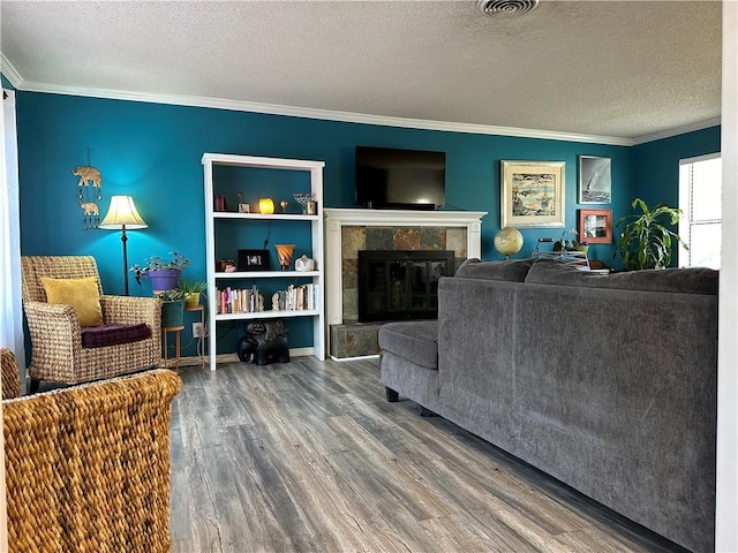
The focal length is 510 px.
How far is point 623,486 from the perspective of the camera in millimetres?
1772

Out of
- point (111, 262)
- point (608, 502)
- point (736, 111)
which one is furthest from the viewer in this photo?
point (111, 262)

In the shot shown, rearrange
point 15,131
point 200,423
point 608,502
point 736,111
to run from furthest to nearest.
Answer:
point 15,131 → point 200,423 → point 608,502 → point 736,111

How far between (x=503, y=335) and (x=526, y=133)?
14.8 ft

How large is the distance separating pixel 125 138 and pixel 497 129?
4.02 m

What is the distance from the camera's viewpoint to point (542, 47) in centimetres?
361

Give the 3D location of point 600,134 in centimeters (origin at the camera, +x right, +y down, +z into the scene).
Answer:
(294, -181, 643)

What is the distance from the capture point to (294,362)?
15.7ft

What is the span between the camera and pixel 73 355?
3.53m

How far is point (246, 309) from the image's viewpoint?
15.3 feet

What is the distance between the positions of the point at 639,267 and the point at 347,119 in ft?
13.1

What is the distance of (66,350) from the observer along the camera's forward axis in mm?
3541

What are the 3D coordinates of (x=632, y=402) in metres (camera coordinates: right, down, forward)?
(0.91, 0.43, 1.74)

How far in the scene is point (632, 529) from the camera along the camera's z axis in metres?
1.83

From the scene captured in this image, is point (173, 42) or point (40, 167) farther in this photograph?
point (40, 167)

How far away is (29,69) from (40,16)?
108 centimetres

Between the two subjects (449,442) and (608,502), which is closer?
(608,502)

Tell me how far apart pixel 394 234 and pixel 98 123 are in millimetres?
2946

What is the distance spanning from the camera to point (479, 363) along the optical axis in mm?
2492

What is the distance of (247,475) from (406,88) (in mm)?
3449

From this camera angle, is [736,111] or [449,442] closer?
[736,111]

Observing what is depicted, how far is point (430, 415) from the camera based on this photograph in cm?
312

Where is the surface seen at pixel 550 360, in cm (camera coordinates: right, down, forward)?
(74, 34, 207)
